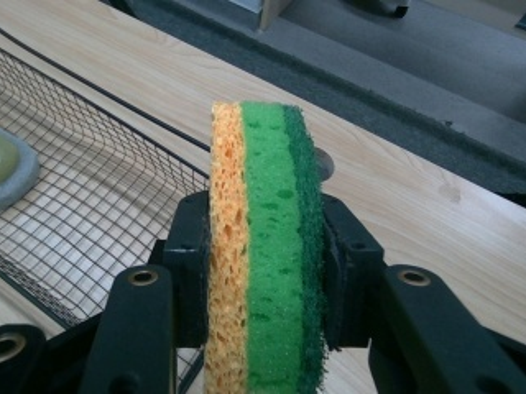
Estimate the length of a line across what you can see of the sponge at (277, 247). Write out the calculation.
True size ≈ 2.5 cm
Opposite edges: (211, 247), (321, 247)
Size in the image = 321 - 211 = 110 px
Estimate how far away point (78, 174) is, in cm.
35.7
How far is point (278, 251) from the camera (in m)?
0.076
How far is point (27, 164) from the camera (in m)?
0.336
